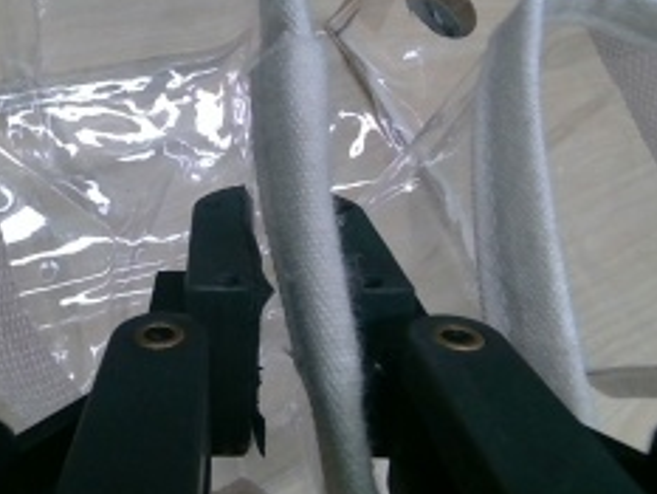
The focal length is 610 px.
Question: Can you tell me which is farther away, the surface at (153, 416) or the surface at (221, 148)?
Answer: surface at (221, 148)

Question: What's the depth of the surface at (156, 458) in this frame? (Unit: centimetres) Digits only.
Answer: 5.5

Question: does the surface at (384, 179) exceed 15 centimeters in distance from the camera
Return a boolean.
Answer: True

Question: Check whether the distance from the camera to the surface at (119, 57) is below 10 centimeters. Return a boolean.
Answer: False

